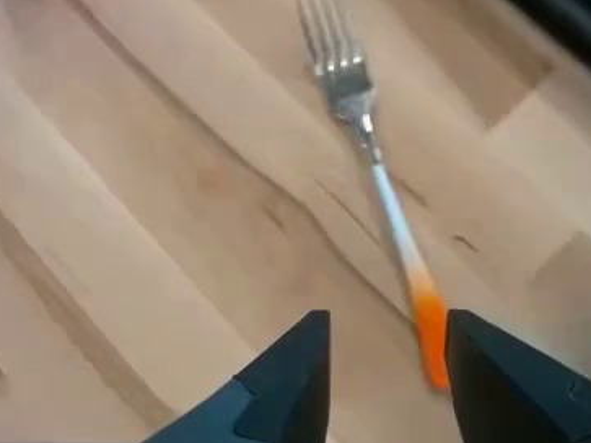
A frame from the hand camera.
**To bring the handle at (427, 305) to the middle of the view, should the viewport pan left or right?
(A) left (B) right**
B

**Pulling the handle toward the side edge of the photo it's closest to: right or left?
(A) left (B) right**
B

